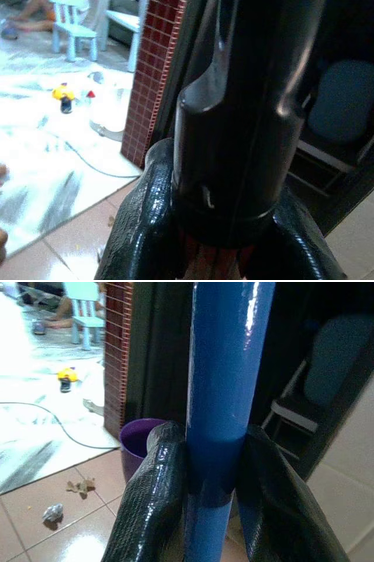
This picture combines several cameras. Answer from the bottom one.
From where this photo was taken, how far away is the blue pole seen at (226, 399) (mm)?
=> 68
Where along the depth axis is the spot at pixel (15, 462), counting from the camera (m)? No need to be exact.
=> 0.97
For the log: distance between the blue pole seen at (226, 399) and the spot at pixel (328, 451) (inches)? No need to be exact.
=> 25
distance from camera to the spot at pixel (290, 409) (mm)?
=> 995
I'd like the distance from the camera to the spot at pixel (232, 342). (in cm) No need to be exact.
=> 6
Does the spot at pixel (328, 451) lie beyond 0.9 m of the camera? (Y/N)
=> N.
